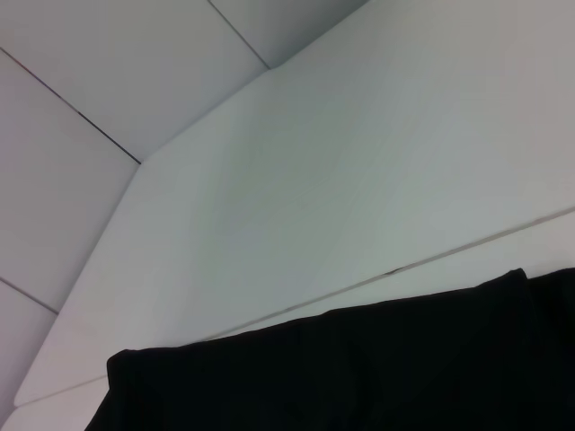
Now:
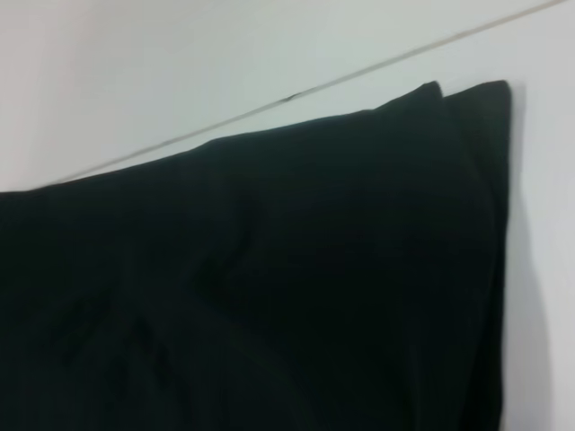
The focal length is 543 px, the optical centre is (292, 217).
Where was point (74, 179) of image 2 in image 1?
[214, 338]
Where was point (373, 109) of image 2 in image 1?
[468, 288]
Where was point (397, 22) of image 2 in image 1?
[482, 207]
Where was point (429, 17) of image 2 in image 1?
[509, 203]
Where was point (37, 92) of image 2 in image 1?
[182, 258]
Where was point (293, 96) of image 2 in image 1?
[396, 270]
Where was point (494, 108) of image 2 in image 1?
[574, 291]
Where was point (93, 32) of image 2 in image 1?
[227, 207]
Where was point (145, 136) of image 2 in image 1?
[272, 301]
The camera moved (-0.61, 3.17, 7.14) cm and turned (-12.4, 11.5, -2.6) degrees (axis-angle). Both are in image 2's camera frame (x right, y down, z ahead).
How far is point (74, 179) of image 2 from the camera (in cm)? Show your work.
Match in image 1: (214, 338)
Lens distortion: small
Without the rotation = (214, 338) rotated by (12.4, -11.5, 2.6) degrees = (98, 215)
Shift in y = 215 - 179 = 36 px
Pixels from centre = 215 - 217 = -2 px
Depth = (focal length * move down - pixels from centre * move ahead) / shift = (543 * 3.17 - (-2) * 7.14) / 36 = (1721.31 - (-14.28)) / 36 = 1735.59 / 36 = 48.2 cm
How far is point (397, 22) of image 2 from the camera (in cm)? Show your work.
Match in image 1: (482, 207)
Lens distortion: small
Without the rotation = (482, 207) rotated by (12.4, -11.5, 2.6) degrees = (372, 96)
Shift in y = 96 - 22 = 74 px
Pixels from centre = 96 - 217 = -121 px
Depth = (focal length * move down - pixels from centre * move ahead) / shift = (543 * 3.17 - (-121) * 7.14) / 74 = (1721.31 - (-863.94)) / 74 = 2585.25 / 74 = 34.9 cm
